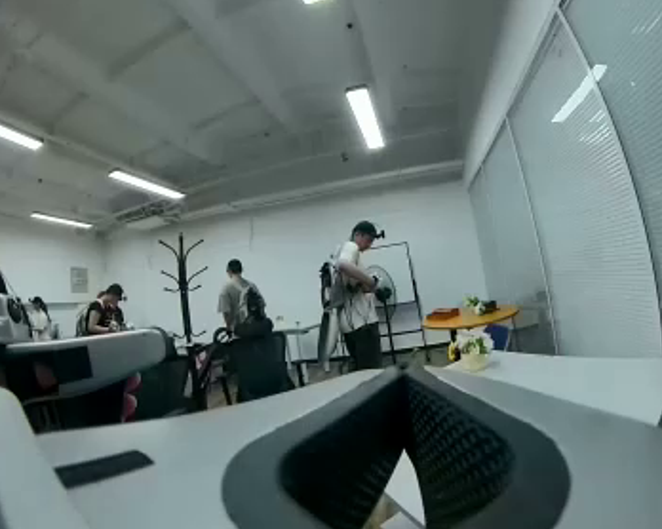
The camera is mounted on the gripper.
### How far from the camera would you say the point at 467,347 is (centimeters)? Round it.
That's 124 centimeters.

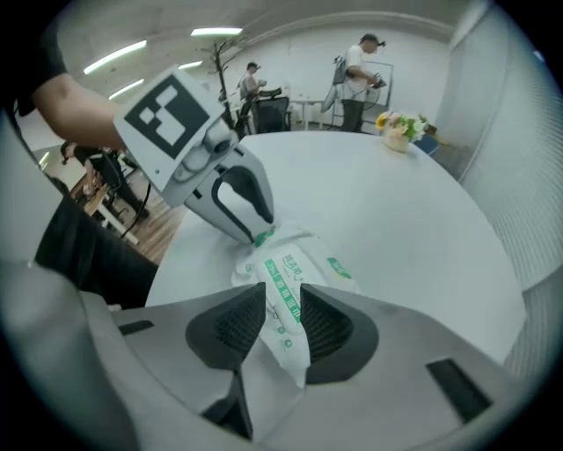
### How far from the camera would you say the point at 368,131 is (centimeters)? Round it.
That's 282 centimeters.

